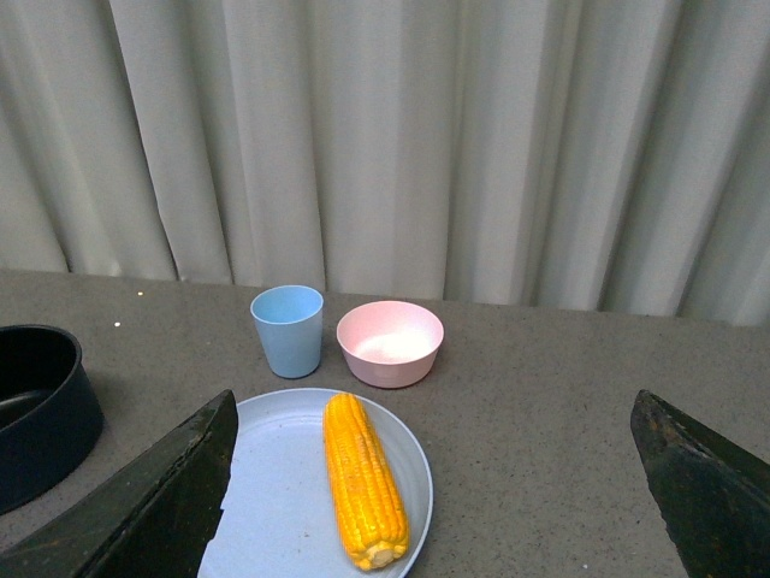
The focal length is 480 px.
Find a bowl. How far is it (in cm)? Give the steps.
Position in the image: (389, 340)
Edges: (341, 344), (439, 344)
Apparent span = 439 - 341 = 98 px
Real span ≈ 11.2 cm
Distance = focal length * real span / apparent span = 480 * 11.2 / 98 = 54.9 cm
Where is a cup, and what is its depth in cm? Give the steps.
Position in the image: (286, 312)
Edges: (286, 285), (286, 377)
Apparent span = 377 - 285 = 92 px
Real span ≈ 10.3 cm
Distance = focal length * real span / apparent span = 480 * 10.3 / 92 = 53.7 cm
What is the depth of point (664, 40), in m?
0.501
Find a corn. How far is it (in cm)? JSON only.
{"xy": [373, 524], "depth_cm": 33.0}
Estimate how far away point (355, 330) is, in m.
0.570
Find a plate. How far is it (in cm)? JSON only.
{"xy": [277, 530], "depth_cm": 37.5}
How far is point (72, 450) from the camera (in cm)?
42.5
